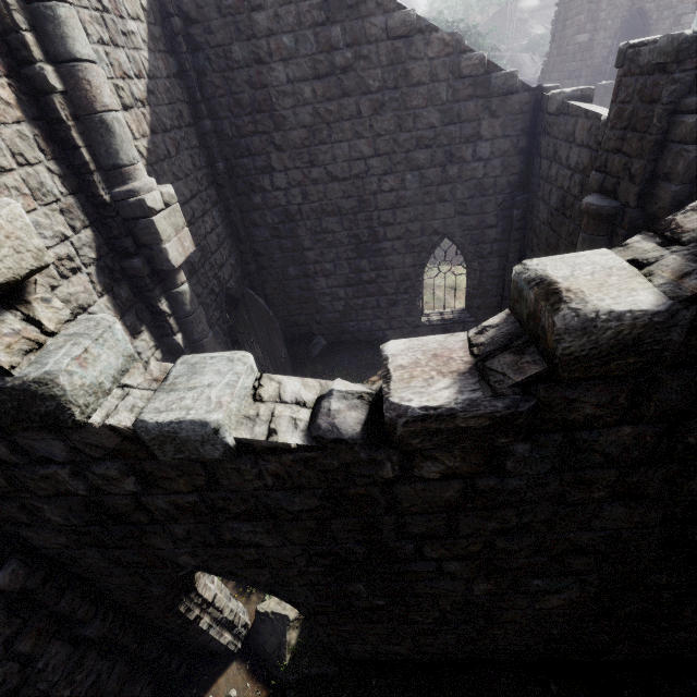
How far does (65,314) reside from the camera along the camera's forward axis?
2.87 meters

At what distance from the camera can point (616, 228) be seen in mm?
5738

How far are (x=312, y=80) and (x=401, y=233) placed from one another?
4.56 m

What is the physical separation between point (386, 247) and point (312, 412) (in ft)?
30.2

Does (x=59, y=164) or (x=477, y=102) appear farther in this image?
(x=477, y=102)

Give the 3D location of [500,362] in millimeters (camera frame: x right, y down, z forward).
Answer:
(1034, 93, 2371)

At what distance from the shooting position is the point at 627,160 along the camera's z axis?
5352mm

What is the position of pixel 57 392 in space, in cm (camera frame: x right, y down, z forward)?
(-198, 30, 237)

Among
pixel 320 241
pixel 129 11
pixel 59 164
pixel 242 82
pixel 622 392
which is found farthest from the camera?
pixel 320 241

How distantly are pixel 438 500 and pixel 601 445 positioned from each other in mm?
1289

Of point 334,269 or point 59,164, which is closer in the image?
point 59,164

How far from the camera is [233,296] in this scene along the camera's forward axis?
10.4 metres

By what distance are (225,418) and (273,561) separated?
2134mm

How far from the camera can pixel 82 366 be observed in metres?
2.56

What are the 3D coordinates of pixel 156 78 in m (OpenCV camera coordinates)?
(-4.19, -5.88, 7.61)

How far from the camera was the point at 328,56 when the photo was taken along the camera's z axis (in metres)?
8.45

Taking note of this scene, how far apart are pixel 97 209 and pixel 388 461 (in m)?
6.14

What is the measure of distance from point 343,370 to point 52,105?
8495 mm

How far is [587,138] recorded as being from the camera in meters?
6.91

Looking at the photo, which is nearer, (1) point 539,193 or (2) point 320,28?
(2) point 320,28

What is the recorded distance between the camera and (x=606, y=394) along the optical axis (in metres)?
2.22

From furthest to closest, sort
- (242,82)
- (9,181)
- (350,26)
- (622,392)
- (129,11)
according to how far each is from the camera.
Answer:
(242,82) > (350,26) > (129,11) > (9,181) > (622,392)

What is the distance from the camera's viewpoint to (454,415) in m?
2.30
